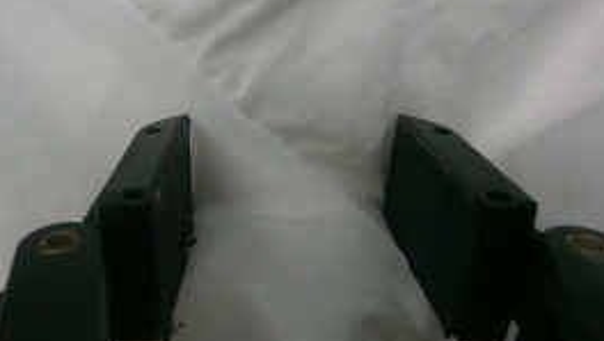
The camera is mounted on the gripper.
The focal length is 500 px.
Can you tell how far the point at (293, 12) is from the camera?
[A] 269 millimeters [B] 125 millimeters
B
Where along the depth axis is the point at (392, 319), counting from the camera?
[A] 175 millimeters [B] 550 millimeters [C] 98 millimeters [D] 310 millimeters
C
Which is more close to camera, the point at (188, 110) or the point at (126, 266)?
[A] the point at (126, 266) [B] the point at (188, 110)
A
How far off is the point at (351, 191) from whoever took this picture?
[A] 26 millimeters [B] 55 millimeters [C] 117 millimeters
C
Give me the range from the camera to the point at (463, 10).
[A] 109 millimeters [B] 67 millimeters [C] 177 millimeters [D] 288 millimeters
A
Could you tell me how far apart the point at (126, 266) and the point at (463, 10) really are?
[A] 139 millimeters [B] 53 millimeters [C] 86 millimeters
C
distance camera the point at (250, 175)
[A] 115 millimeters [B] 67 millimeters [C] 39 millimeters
A
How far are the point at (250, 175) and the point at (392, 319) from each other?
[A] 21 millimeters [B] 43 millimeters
B
